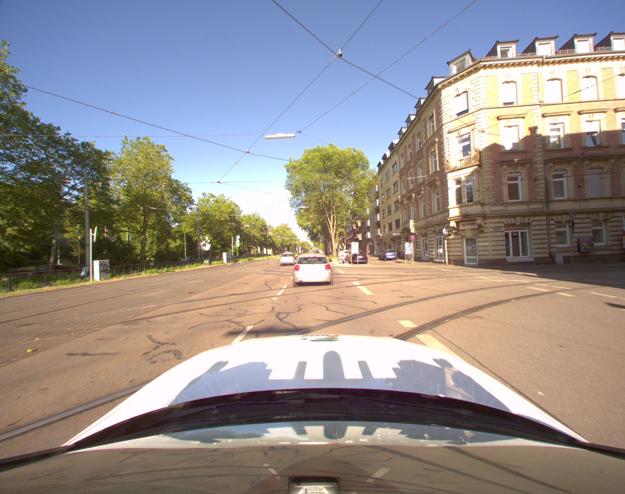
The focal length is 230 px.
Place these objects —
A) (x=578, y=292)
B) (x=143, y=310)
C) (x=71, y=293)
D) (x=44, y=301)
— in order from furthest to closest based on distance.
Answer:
(x=71, y=293) > (x=44, y=301) > (x=578, y=292) > (x=143, y=310)

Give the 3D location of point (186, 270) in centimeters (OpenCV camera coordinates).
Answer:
(-1297, 243, 2330)

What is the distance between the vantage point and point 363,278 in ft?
40.4

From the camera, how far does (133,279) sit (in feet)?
54.1

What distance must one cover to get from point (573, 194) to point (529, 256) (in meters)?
5.59

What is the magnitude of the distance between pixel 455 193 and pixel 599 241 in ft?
38.0

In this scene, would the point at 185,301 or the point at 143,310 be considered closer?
the point at 143,310

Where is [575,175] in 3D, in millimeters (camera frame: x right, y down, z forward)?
(19789, -5306, 17873)

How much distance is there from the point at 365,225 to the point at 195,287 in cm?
5270

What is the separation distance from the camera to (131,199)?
1288 inches

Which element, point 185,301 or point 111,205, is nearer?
point 185,301

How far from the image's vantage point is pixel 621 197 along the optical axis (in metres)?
17.7

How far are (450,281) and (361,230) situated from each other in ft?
187

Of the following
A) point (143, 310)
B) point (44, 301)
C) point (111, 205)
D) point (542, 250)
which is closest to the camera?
point (143, 310)

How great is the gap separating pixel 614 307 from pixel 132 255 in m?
36.8

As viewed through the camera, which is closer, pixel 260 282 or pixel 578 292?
pixel 578 292

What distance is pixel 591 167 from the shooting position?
702 inches

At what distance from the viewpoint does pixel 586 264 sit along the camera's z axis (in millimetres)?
16367

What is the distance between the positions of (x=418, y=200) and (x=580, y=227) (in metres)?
12.6

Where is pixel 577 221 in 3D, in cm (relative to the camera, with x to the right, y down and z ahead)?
(1975, -182, 1773)

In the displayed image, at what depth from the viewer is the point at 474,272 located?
13.8 metres

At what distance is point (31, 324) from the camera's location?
540 centimetres

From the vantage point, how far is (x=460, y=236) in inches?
767
